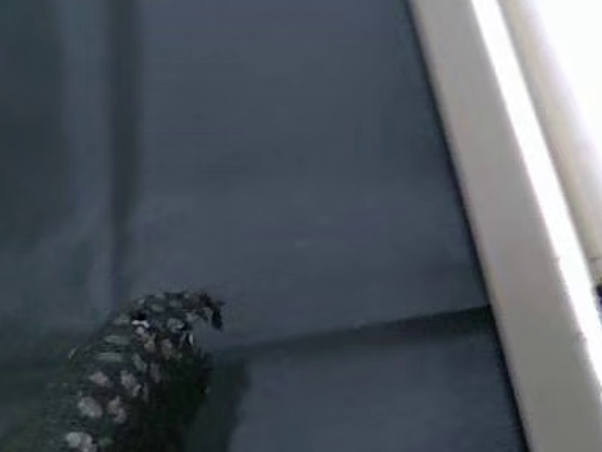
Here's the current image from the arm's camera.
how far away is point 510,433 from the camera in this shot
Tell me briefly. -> The image puts point 510,433 at a depth of 10.7 cm.
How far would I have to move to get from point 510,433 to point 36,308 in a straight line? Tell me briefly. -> The 3D distance between point 510,433 and point 36,308 comes to 9.1 cm.
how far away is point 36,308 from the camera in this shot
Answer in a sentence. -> Relative to the camera, point 36,308 sits at a depth of 12.4 cm.
